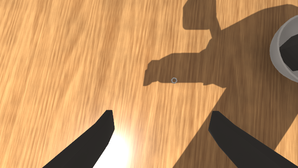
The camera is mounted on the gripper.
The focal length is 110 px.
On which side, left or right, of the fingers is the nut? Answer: Right
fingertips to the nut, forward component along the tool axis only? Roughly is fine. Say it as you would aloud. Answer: Nine centimetres
